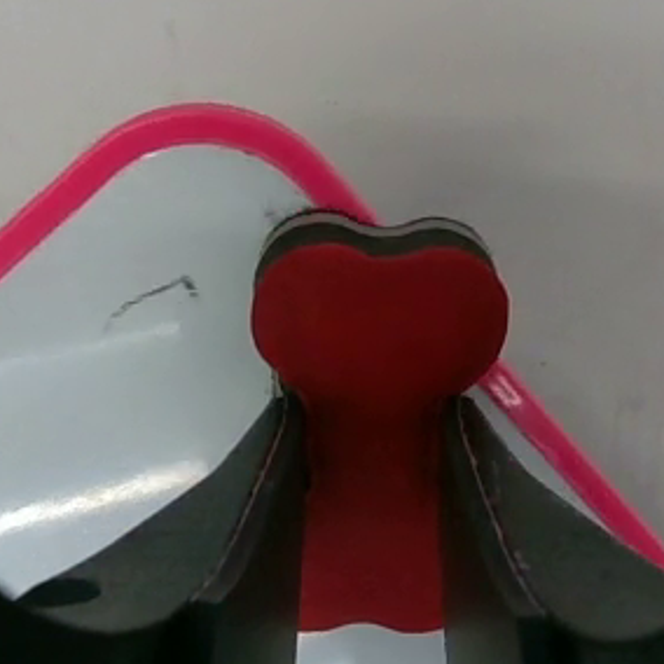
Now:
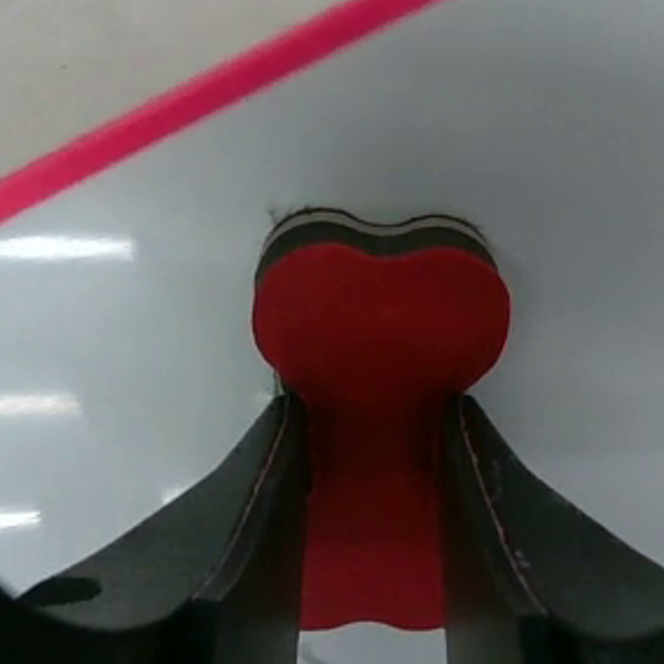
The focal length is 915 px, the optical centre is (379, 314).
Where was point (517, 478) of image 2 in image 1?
on the gripper
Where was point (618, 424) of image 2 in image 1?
hidden
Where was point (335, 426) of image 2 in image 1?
moved
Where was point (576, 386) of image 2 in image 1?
hidden
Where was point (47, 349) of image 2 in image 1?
out of view
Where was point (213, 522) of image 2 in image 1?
on the gripper
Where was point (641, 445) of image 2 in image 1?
hidden
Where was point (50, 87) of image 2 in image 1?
out of view
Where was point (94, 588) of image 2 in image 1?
on the gripper
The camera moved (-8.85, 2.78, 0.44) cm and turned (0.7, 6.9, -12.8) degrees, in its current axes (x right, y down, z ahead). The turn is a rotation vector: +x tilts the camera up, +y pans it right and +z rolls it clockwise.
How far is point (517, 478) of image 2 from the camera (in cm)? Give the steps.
Match in image 1: it moves with the camera, so can't triangulate
Depth by eye: about 10.9 cm
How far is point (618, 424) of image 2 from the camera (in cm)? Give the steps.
Match in image 1: hidden, so can't triangulate
Depth by eye: about 17.4 cm
